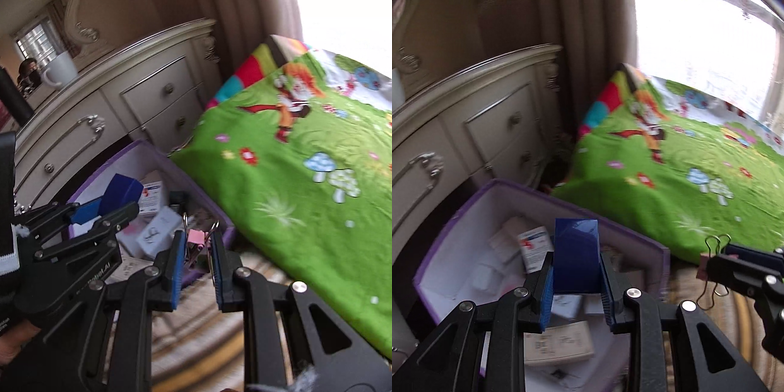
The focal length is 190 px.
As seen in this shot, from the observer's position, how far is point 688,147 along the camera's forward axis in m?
0.362

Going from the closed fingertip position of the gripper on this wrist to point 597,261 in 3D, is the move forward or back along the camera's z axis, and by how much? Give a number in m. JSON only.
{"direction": "back", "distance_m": 0.021}

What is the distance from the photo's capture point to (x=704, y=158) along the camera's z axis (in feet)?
1.100

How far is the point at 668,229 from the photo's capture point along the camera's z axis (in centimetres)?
22.2

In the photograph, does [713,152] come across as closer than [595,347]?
No

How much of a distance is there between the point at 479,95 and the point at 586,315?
412 millimetres

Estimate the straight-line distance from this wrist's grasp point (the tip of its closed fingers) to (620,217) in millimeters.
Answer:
121

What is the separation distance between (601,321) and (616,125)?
35.2 centimetres

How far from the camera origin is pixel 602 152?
0.284 metres

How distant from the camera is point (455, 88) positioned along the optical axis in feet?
0.632

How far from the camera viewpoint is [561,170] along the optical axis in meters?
0.681

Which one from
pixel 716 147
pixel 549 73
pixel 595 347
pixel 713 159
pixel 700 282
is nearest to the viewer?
pixel 700 282

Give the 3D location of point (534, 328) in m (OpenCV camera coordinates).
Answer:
(-0.021, 0.053, 0.059)

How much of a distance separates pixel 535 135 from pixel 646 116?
0.297m

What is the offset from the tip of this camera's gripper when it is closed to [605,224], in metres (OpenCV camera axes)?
(0.032, -0.007, 0.109)

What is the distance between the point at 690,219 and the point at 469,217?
0.352m

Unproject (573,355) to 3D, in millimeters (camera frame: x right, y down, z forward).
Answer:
(-14, 196, 166)

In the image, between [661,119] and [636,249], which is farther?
[661,119]

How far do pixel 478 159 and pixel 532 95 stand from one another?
222mm

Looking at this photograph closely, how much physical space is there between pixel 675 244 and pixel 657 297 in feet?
0.237

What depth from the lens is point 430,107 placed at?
0.177 metres

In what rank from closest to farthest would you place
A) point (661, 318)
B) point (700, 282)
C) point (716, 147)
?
point (661, 318) → point (700, 282) → point (716, 147)

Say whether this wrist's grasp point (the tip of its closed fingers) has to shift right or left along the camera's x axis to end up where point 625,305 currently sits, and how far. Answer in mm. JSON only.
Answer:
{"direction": "right", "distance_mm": 27}

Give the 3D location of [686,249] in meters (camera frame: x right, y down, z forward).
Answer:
(0.126, 0.065, 0.207)

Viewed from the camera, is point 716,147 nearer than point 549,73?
Yes

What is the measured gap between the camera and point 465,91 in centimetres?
22.2

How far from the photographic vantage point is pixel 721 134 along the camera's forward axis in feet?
1.399
